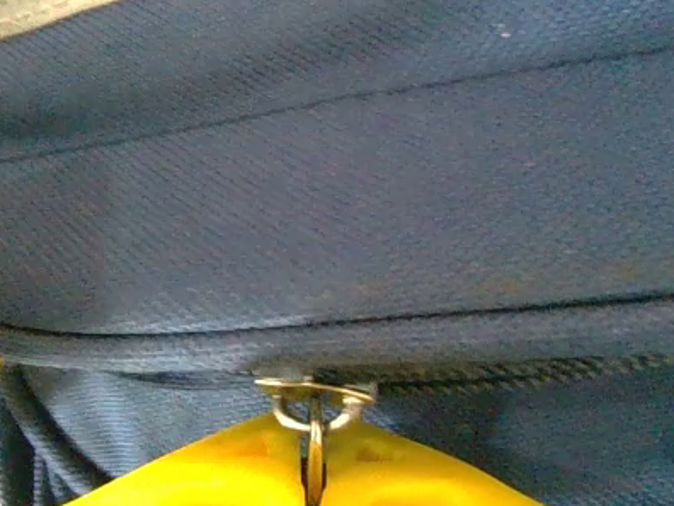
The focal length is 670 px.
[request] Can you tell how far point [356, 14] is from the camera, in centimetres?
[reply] 8.0 cm
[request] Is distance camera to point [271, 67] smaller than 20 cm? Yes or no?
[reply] yes
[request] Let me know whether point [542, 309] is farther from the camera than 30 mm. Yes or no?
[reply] yes
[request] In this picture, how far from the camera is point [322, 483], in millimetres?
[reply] 74 mm
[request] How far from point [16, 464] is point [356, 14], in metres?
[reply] 0.098 m
